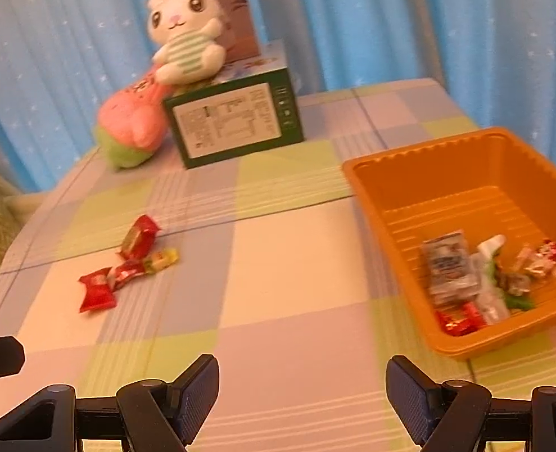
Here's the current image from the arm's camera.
- the spot at (284, 396) depth: 32 centimeters.
- larger camera distance the spot at (19, 12) or the spot at (524, 218): The spot at (19, 12).
- the spot at (321, 85) depth from viewpoint: 89 centimeters.
- sensor-to-spot at (212, 331) distance: 40 centimeters.
- camera depth of the spot at (305, 63): 85 centimeters.
- range to the spot at (471, 439): 6 centimeters.
